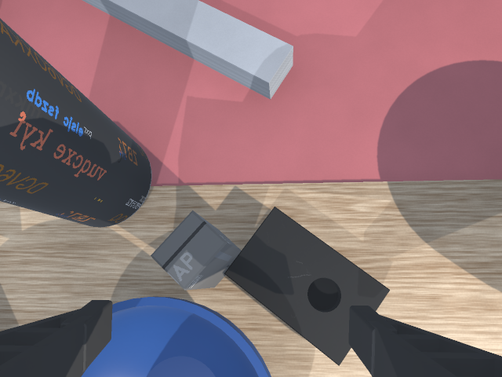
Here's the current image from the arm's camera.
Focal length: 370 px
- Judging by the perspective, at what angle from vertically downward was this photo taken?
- 15°
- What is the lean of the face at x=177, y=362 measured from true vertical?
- 90°
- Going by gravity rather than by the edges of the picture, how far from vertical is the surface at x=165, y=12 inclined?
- 90°
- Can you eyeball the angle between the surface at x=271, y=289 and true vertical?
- 90°
